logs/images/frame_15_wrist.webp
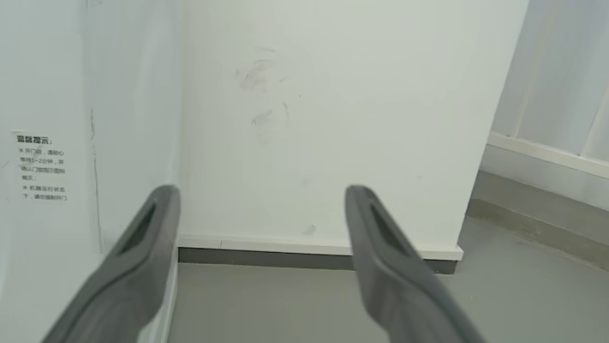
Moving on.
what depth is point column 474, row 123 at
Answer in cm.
98.4 centimeters.
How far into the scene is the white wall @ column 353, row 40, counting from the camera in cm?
88.9 centimeters.
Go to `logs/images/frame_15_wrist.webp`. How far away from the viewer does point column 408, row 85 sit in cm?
93.6 centimeters.
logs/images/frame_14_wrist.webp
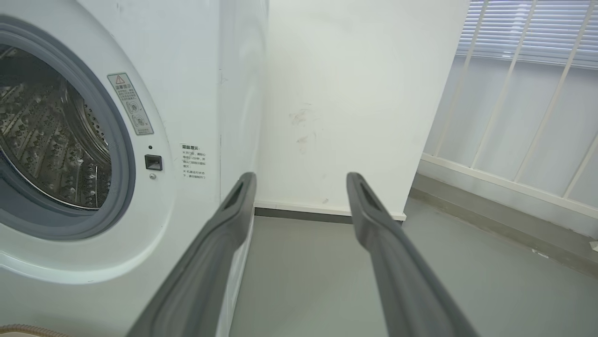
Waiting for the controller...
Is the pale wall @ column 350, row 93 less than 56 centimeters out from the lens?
No.
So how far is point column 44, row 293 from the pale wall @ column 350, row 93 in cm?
98.8 centimeters.
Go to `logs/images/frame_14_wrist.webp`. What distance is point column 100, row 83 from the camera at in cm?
29.3 centimeters.
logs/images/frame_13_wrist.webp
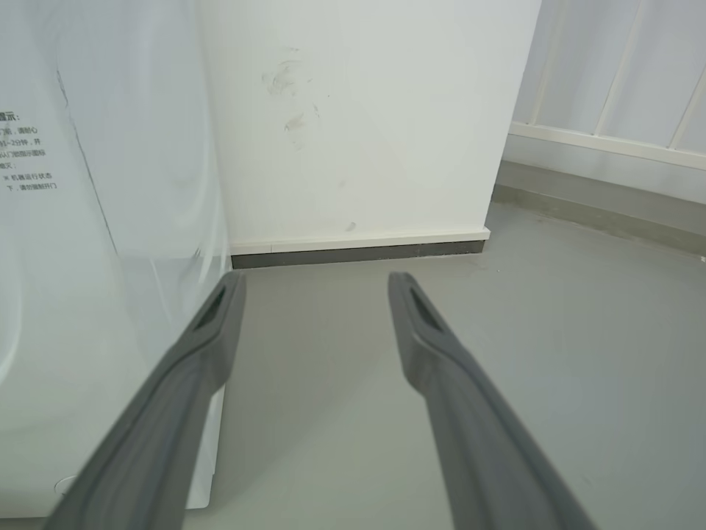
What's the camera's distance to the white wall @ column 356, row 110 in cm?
81.8 centimeters.
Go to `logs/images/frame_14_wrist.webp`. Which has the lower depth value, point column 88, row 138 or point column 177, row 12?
Point column 177, row 12.
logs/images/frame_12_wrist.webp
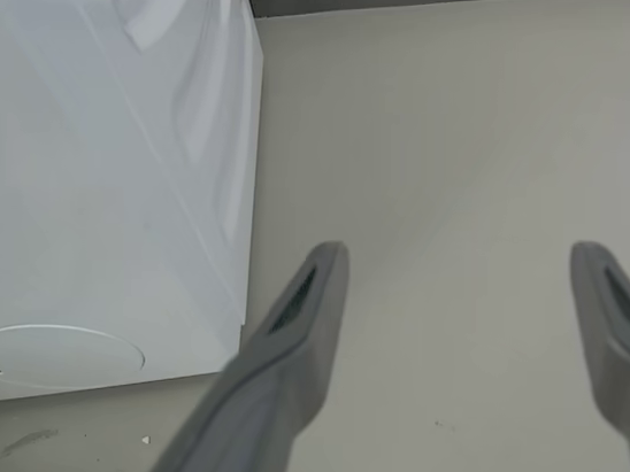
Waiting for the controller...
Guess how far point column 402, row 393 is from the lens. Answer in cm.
50.0 centimeters.
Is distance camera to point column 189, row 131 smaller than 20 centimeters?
No.
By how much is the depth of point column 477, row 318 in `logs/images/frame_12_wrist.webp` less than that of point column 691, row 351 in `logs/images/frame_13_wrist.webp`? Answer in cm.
27.1 centimeters.
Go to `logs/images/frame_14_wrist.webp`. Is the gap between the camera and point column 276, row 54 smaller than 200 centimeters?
Yes.
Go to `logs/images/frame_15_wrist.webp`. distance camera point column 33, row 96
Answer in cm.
25.1 centimeters.
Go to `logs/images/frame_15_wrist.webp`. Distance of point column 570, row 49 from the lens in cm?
142.1 centimeters.
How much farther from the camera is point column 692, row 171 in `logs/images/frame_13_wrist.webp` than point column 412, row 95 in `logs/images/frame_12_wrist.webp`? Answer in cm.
55.1 centimeters.
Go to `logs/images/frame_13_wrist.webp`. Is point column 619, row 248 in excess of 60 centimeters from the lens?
Yes.
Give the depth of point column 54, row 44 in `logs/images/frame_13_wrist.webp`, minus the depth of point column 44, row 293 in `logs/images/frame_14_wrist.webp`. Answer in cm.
-23.6 centimeters.
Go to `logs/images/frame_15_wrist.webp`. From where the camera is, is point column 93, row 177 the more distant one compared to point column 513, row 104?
No.
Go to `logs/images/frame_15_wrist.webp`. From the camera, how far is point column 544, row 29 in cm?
145.0 centimeters.
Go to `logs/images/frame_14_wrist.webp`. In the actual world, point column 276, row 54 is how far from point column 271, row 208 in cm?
64.9 centimeters.
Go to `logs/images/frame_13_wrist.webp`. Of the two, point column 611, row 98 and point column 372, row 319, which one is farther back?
Point column 611, row 98.
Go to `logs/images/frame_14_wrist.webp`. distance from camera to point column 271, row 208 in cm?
107.2 centimeters.
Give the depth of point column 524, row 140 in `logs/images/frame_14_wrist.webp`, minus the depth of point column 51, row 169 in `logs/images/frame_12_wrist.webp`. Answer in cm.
88.3 centimeters.
